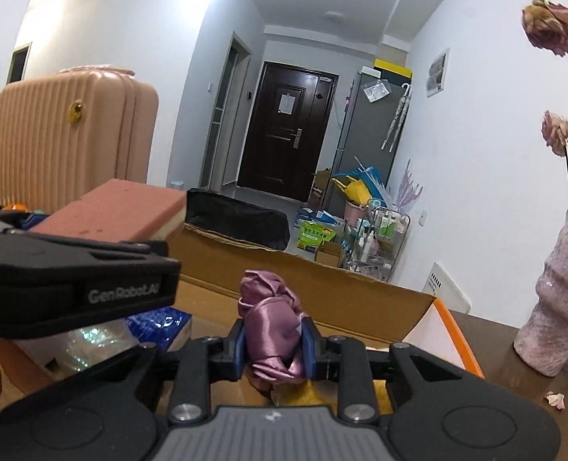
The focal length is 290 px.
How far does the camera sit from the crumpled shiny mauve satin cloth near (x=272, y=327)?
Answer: Depth: 0.11m.
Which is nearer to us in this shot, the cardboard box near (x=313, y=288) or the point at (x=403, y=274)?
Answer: Should be the cardboard box near (x=313, y=288).
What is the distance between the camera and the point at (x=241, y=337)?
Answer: The depth is 0.11m.
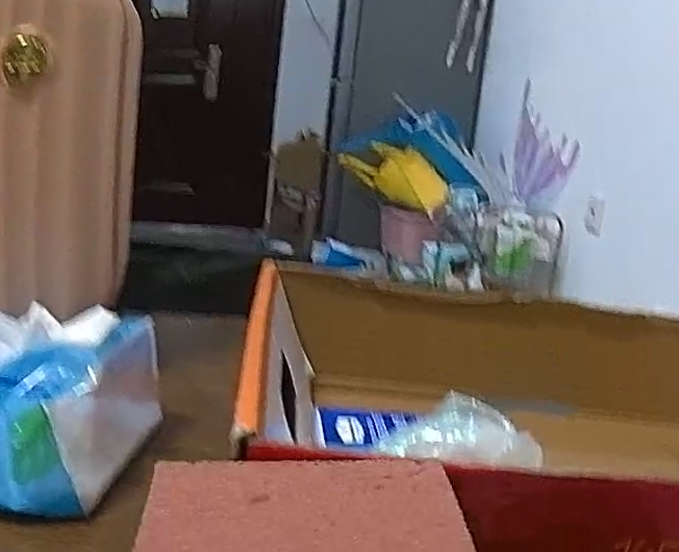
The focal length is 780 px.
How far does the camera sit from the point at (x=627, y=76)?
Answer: Depth: 1.74m.
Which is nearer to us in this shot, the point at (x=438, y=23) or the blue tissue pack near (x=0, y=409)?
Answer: Should be the blue tissue pack near (x=0, y=409).
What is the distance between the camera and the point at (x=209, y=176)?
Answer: The depth is 4.72m.
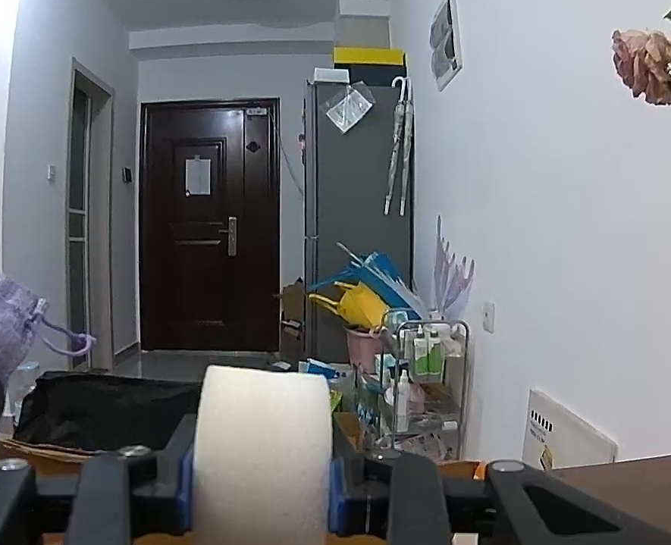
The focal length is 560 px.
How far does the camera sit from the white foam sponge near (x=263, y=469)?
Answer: Depth: 0.10m.
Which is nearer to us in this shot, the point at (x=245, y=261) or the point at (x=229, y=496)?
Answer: Should be the point at (x=229, y=496).
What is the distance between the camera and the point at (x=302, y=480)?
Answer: The depth is 0.10m.
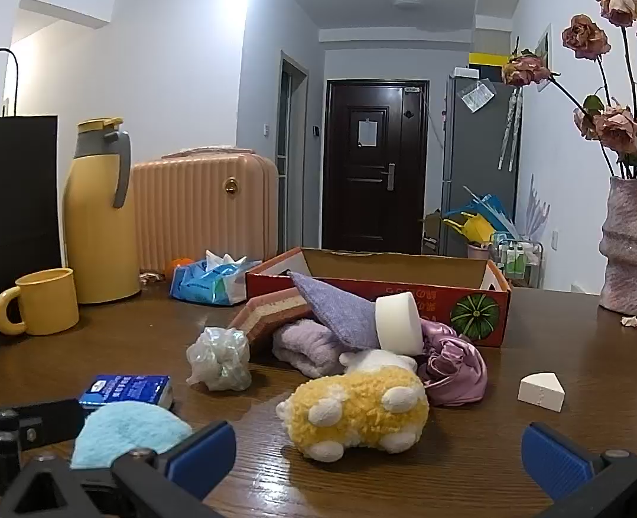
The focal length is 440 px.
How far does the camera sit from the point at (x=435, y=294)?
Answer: Depth: 0.50m.
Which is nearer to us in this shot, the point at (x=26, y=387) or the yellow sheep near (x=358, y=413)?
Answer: Should be the yellow sheep near (x=358, y=413).
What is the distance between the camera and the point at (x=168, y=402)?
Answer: The depth is 0.35m.
